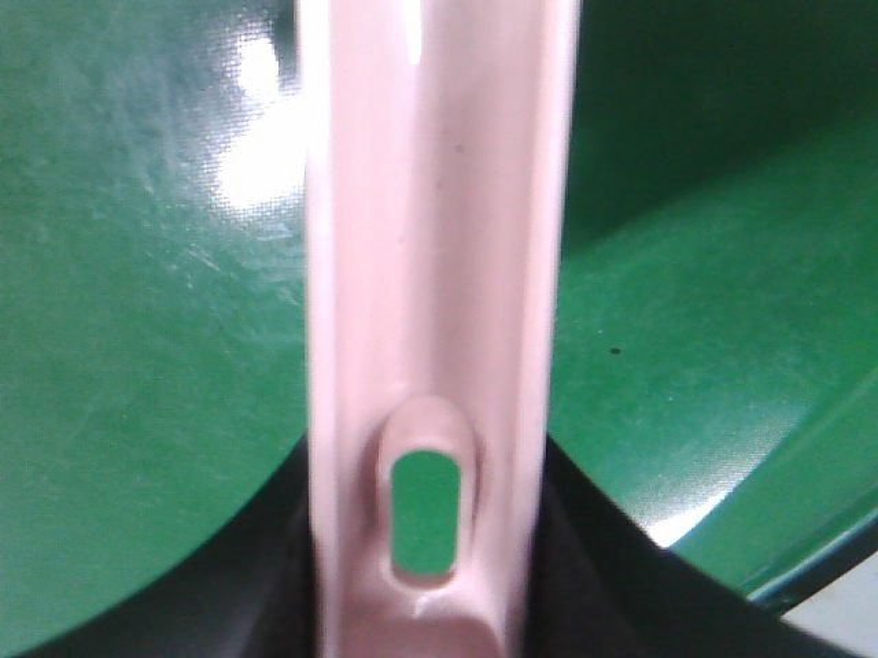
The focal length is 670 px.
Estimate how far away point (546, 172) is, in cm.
9.6
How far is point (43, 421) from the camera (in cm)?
21.9
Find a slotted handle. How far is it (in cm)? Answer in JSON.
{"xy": [431, 206], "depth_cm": 11.0}
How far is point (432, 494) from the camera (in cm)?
22.0
